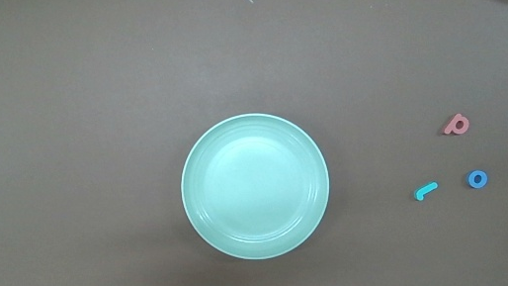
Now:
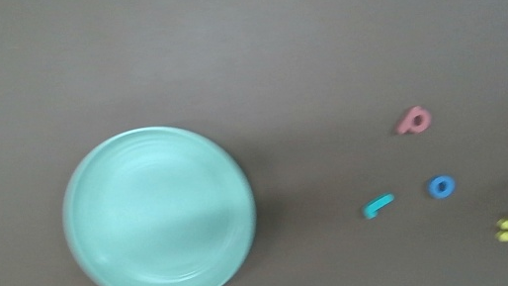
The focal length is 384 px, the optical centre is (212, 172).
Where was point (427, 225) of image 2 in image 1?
[464, 210]
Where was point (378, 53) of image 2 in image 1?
[429, 72]
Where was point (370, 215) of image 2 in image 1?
[418, 198]
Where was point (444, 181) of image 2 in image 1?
[479, 175]
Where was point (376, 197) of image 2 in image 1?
[423, 184]
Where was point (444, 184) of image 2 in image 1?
[479, 177]
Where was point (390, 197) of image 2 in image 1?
[435, 185]
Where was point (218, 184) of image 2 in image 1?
[301, 163]
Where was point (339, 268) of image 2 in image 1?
[391, 241]
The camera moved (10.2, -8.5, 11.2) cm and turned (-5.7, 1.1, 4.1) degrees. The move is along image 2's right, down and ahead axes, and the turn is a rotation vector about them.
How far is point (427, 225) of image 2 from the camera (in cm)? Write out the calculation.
In image 1: (464, 210)
Lens distortion: small
Corrected for the turn = (464, 210) rotated by (5.7, -1.1, -4.1) degrees = (454, 154)
Shift in y = 154 - 225 = -71 px
Pixels from centre = 154 - 172 = -18 px
Depth = (focal length * move down - pixels from centre * move ahead) / shift = (384 * (-8.5) - (-18) * 11.2) / (-71) = (-3264 - (-201.6)) / (-71) = -3062.4 / (-71) = 43.1 cm
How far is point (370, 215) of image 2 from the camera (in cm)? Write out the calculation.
In image 1: (418, 198)
Lens distortion: small
Corrected for the turn = (418, 198) rotated by (5.7, -1.1, -4.1) degrees = (409, 145)
Shift in y = 145 - 215 = -70 px
Pixels from centre = 145 - 172 = -27 px
Depth = (focal length * move down - pixels from centre * move ahead) / shift = (384 * (-8.5) - (-27) * 11.2) / (-70) = (-3264 - (-302.4)) / (-70) = -2961.6 / (-70) = 42.3 cm
